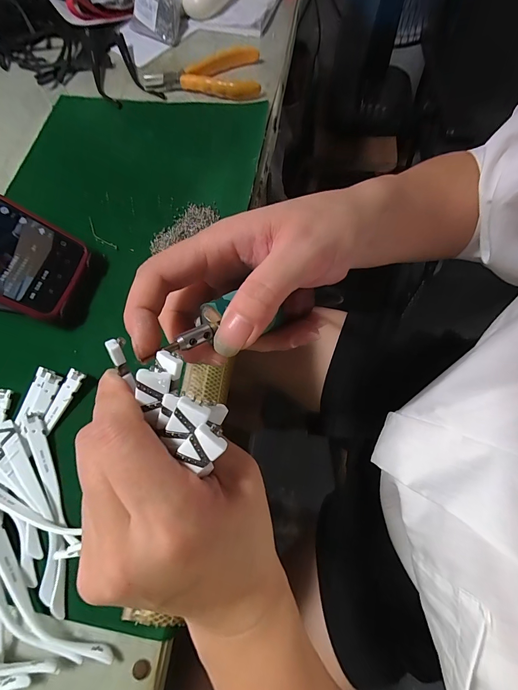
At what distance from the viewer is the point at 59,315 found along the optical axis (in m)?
0.285

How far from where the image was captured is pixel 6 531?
23.1 cm

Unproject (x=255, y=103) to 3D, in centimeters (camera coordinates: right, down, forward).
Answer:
(-0.4, -28.9, 39.7)

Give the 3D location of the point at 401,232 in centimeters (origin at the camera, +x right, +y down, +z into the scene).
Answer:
(9.8, -7.7, 22.9)

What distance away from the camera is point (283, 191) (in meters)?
0.852

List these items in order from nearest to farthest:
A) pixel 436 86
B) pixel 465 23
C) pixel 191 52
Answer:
pixel 191 52 < pixel 465 23 < pixel 436 86

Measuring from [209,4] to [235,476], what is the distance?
0.703 metres

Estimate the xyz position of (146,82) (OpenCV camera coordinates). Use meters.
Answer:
(-0.141, -0.329, 0.416)

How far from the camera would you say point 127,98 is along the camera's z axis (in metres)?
0.416

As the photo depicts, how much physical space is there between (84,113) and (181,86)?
12.5 centimetres

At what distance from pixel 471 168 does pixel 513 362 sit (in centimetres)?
18.1

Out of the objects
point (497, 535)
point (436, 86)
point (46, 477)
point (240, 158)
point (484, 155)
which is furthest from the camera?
point (436, 86)

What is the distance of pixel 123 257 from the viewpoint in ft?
1.061

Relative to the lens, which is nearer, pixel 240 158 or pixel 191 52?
pixel 240 158

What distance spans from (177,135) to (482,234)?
1.085 feet

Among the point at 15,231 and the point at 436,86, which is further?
the point at 436,86

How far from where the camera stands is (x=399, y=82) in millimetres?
1005

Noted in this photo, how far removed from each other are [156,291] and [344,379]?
1.184 ft

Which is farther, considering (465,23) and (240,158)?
(465,23)

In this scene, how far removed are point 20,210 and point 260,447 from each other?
87.0cm

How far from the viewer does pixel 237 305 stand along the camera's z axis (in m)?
0.151

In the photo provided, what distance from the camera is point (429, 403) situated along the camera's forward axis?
0.745ft

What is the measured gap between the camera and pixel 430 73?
97.3 centimetres
